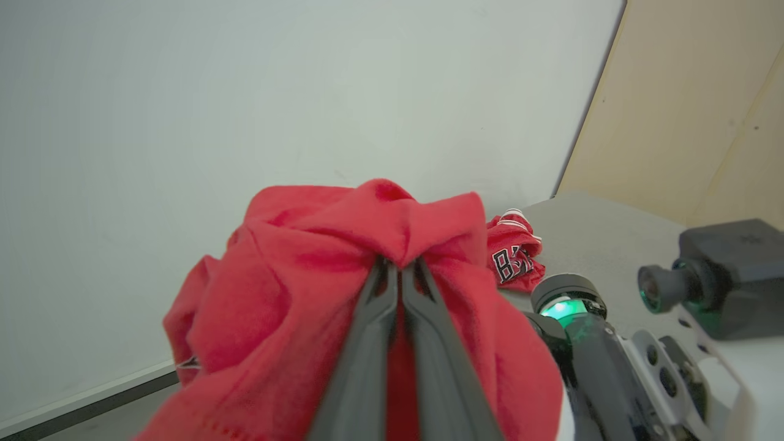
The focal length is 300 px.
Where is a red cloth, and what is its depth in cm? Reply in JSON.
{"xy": [512, 242], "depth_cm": 49.3}
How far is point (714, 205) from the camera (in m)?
1.100
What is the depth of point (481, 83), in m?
0.891
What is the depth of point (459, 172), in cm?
100.8
